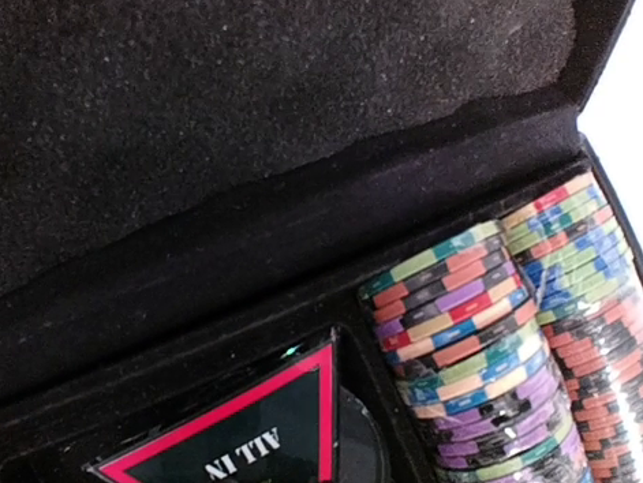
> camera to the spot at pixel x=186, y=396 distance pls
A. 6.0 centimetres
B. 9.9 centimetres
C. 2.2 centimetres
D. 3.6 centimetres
B
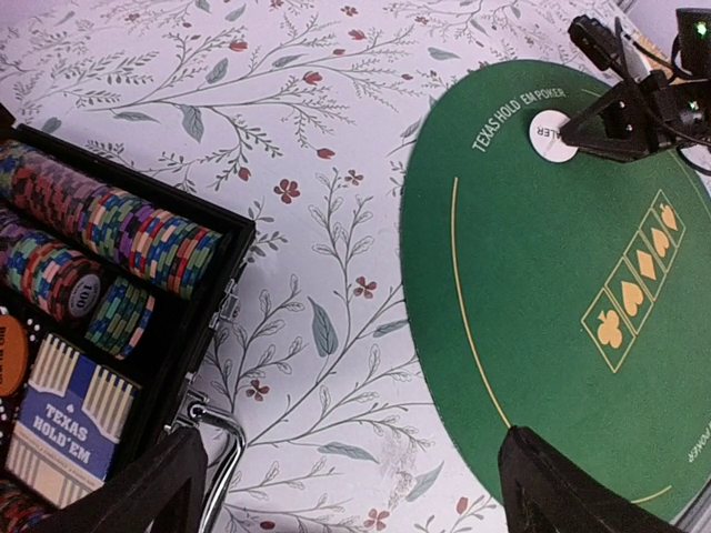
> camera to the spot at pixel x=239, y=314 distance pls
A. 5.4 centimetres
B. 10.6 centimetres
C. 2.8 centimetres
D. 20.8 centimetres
D
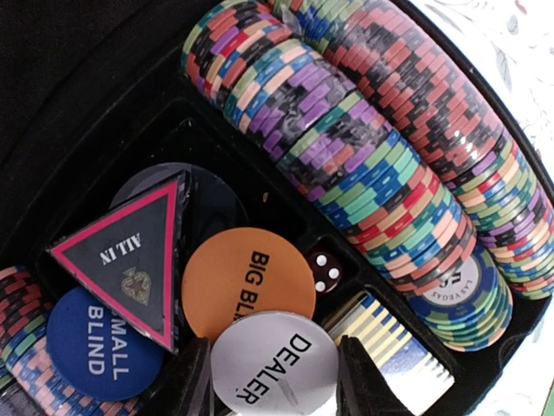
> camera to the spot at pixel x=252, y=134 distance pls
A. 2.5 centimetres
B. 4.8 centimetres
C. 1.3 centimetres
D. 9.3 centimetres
D
